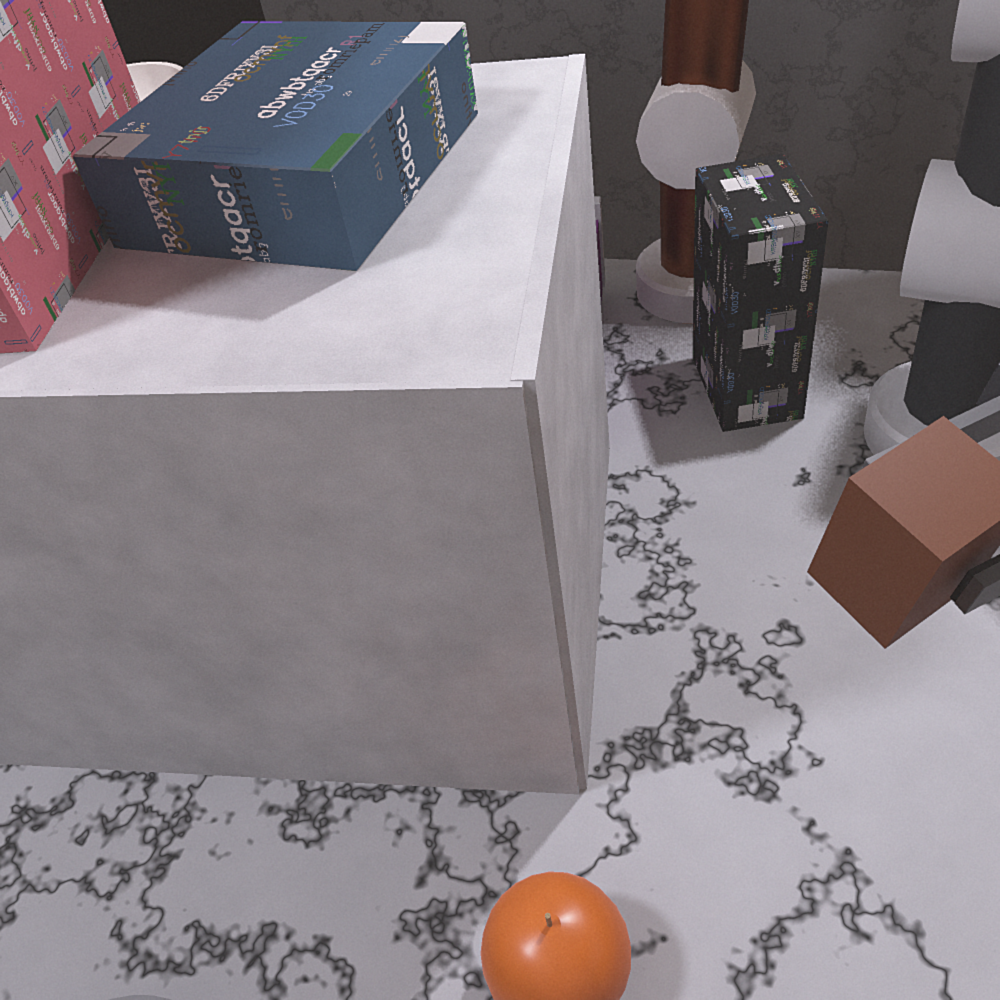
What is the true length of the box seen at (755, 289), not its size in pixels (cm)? 19.2 cm
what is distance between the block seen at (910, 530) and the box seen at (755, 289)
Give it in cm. 40.4 cm
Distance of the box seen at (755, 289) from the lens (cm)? 66.4 cm
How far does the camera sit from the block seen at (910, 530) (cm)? 29.2 cm
